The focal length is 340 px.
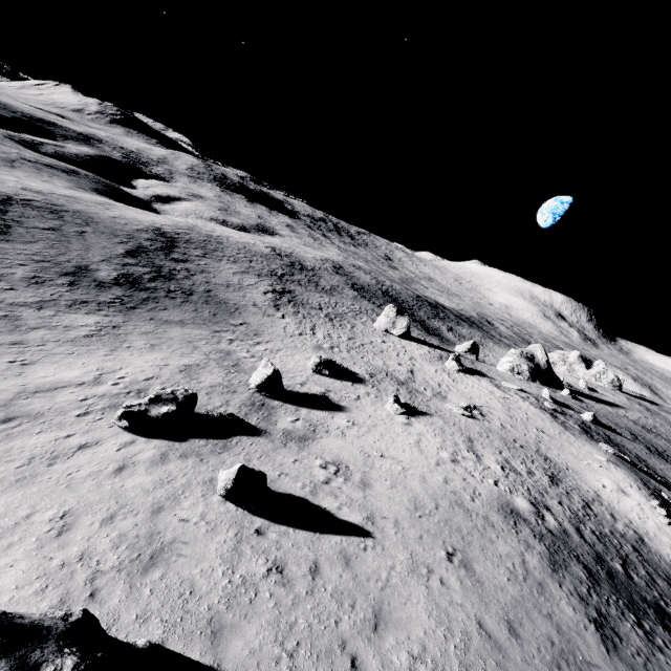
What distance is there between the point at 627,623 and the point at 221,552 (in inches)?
555

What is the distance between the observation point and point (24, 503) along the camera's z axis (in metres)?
9.26

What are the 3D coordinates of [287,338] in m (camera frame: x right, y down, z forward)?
(-5.69, 0.31, 40.00)

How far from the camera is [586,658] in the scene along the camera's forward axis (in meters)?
9.51

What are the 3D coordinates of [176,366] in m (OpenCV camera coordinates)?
(-10.84, 2.11, 22.89)

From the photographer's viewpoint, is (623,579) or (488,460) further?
(488,460)

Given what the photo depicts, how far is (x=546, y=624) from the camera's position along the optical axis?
1013 cm

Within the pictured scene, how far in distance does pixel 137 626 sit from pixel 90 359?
56.9ft

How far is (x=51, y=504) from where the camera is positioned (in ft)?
30.9

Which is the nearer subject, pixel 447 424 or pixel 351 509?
pixel 351 509

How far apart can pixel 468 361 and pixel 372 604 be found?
51460 millimetres

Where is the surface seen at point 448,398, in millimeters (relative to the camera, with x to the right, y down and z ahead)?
(11054, 6221, 32906)

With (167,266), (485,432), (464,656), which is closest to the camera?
(464,656)

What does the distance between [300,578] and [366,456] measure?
28.5ft

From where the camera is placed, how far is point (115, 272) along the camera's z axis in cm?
3584

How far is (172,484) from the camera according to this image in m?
11.4

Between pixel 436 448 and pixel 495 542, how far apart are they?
795 cm

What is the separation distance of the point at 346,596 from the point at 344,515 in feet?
10.4

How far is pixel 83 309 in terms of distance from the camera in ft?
88.0

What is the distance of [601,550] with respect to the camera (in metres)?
15.6

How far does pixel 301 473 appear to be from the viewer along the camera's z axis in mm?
14055

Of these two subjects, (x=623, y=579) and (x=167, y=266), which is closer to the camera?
(x=623, y=579)

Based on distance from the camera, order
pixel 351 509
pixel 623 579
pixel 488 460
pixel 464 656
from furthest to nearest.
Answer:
pixel 488 460, pixel 623 579, pixel 351 509, pixel 464 656
